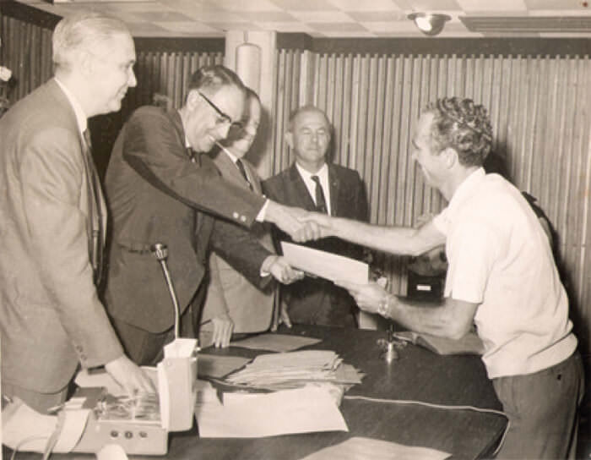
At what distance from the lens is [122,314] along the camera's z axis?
271 centimetres

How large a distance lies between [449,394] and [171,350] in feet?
3.40

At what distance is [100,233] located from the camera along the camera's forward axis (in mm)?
2139

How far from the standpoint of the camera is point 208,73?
2.91m

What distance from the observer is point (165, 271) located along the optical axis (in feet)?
7.90

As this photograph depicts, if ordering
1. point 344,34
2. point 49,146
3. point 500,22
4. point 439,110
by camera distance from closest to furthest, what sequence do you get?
point 49,146
point 439,110
point 500,22
point 344,34

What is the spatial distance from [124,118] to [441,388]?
5017 mm

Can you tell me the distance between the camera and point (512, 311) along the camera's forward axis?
2.27m

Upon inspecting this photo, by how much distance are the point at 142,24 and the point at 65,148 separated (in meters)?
4.30

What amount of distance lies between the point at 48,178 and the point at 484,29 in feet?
14.1

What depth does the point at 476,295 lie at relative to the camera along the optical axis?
2217 mm

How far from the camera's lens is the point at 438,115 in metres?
2.50

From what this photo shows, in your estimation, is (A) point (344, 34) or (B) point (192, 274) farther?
(A) point (344, 34)

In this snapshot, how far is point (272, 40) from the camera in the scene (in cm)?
604

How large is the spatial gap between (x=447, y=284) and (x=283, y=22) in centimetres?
381

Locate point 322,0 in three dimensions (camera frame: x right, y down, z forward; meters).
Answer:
(0.18, -1.50, 4.82)

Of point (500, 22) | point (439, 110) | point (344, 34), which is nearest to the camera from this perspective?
point (439, 110)

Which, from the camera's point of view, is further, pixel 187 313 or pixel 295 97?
pixel 295 97

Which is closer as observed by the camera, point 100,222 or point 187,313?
point 100,222

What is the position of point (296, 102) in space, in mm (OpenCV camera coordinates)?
(11, -1094, 6344)

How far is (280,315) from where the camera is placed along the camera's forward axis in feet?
12.4

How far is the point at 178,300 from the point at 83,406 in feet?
3.53

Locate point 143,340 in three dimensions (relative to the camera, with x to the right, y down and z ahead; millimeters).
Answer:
(-573, 417, 2785)
